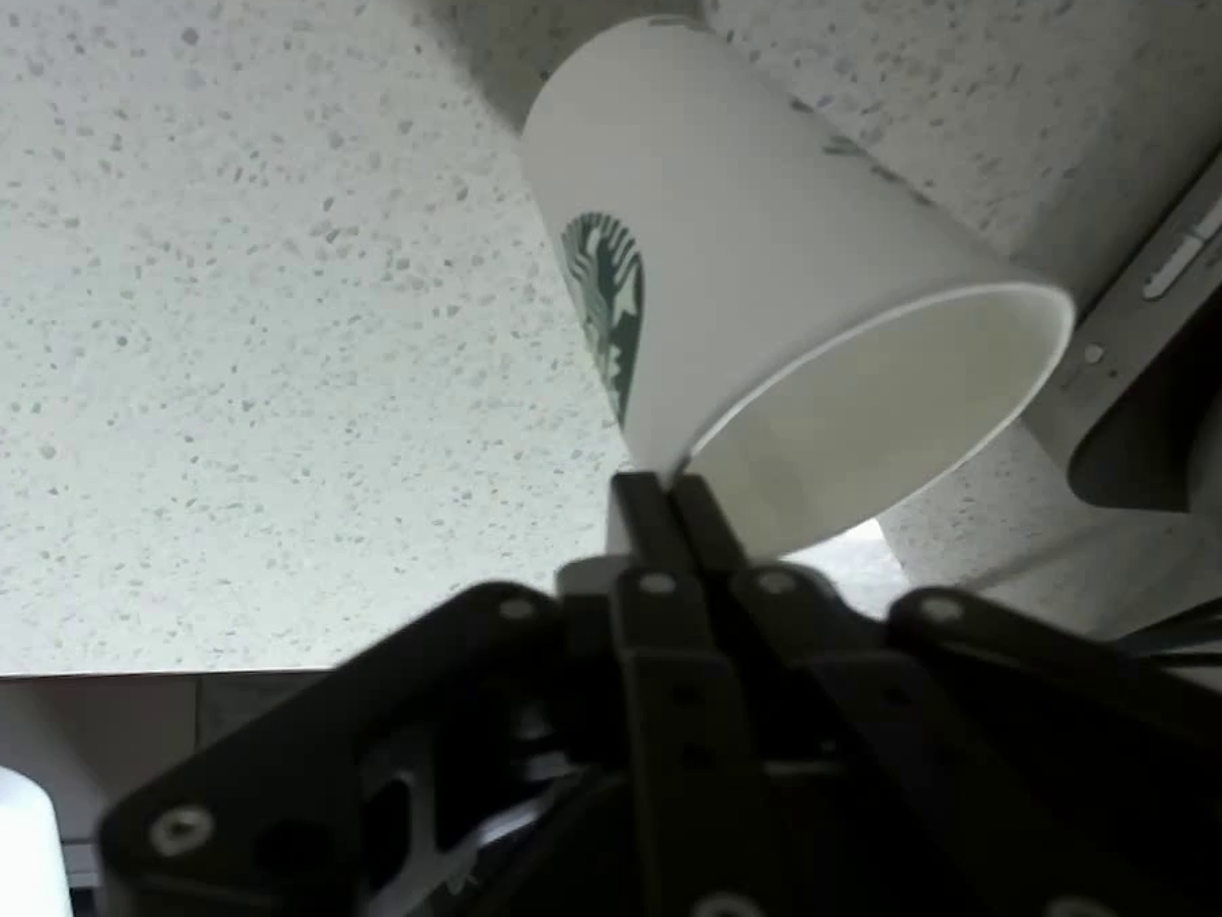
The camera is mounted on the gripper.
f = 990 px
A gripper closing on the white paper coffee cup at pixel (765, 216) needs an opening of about 6.4cm.
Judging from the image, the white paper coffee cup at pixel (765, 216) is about 11.0cm long.
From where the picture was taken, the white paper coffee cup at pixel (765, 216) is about 15.8cm away.
